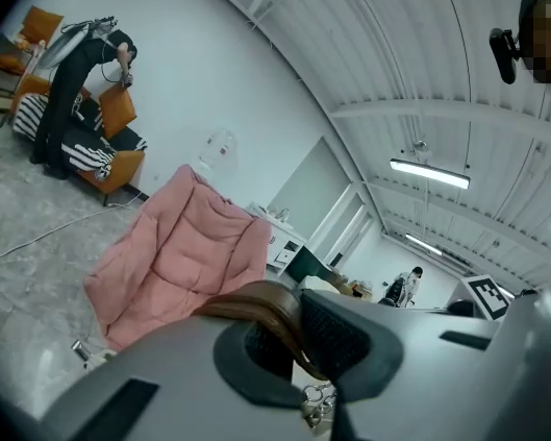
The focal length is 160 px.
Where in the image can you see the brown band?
[268, 315]

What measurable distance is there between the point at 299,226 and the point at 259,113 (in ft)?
6.97

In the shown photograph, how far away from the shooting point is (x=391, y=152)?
2.08m

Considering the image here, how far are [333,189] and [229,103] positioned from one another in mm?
2512

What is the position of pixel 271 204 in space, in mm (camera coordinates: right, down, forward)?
(-71, -256, 2569)

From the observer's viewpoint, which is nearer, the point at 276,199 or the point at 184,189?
the point at 184,189

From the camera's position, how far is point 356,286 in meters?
3.09

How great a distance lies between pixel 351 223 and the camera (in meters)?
3.93

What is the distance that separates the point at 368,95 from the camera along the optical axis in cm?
148.4

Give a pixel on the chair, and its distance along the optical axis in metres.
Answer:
(168,263), 0.648 metres

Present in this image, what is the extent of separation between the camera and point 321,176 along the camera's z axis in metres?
2.86

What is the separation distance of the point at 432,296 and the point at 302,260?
412.3 centimetres

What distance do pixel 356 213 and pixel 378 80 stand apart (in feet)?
10.65

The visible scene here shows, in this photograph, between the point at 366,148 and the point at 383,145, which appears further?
the point at 366,148

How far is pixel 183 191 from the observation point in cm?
71.7

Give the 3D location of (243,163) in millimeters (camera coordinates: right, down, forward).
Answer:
(-452, -777, 2072)

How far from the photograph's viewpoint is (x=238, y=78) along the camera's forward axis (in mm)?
1554

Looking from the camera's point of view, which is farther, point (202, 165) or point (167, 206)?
point (202, 165)

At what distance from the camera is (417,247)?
3.45 meters
